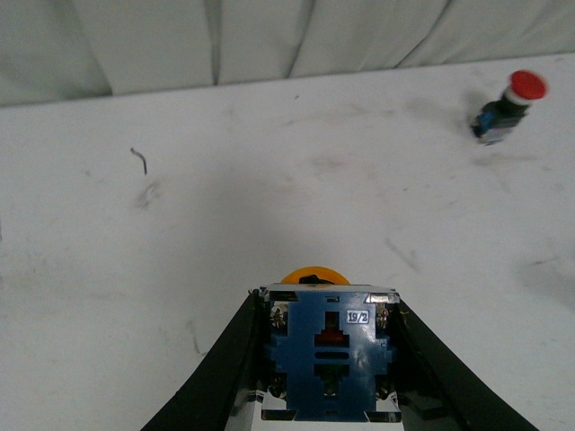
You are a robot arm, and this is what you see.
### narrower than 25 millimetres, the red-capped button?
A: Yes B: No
B

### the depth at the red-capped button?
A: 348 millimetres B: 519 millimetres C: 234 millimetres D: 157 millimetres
A

